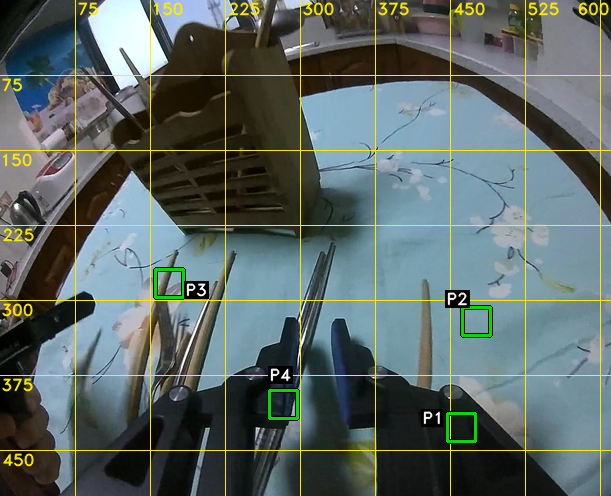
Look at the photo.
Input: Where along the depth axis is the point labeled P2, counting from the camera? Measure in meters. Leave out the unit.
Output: 0.111
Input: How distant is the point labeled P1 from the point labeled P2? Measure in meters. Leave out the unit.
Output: 0.081
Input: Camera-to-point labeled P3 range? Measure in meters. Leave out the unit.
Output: 0.203
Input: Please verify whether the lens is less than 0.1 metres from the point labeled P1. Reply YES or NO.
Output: YES.
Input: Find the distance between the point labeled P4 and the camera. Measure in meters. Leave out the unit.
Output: 0.067
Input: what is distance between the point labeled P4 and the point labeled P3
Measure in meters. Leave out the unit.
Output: 0.179
